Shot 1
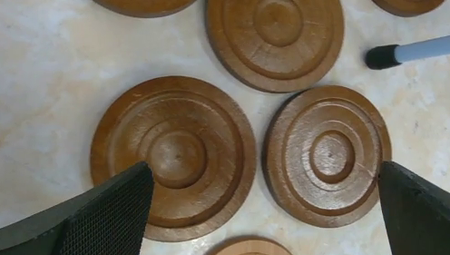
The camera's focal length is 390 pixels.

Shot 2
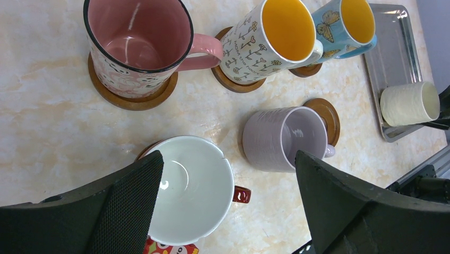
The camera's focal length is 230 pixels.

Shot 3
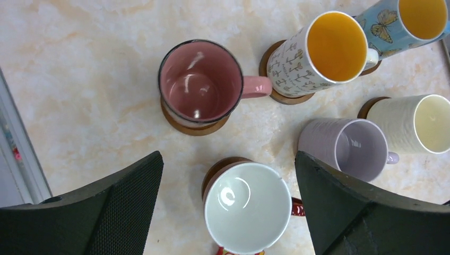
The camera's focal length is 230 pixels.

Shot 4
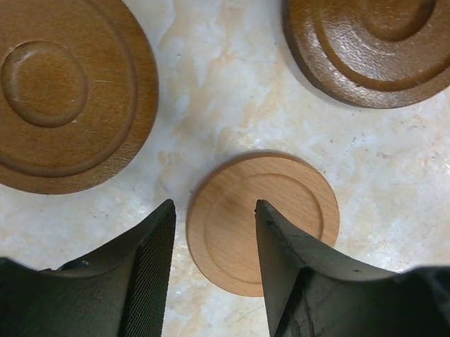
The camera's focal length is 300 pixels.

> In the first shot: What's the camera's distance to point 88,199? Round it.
Approximately 0.11 meters
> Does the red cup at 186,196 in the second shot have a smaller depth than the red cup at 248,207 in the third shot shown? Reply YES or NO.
YES
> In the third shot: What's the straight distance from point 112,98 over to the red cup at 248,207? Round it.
Approximately 0.25 meters
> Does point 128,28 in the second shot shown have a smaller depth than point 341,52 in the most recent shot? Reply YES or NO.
NO
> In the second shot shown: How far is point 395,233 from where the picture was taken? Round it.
Approximately 0.06 meters
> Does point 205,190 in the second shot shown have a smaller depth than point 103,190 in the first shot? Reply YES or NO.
NO
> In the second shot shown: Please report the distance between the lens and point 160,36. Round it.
Approximately 0.27 meters
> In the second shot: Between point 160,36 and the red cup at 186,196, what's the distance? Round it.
Approximately 0.20 meters
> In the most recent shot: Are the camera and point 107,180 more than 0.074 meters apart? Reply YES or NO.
YES
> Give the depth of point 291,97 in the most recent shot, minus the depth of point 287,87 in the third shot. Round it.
-0.17 meters
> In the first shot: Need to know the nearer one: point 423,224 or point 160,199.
Point 423,224
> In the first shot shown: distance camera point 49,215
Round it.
Approximately 0.10 meters
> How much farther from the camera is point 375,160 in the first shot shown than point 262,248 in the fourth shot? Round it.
0.18 meters
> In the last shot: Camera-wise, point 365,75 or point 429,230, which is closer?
Point 365,75
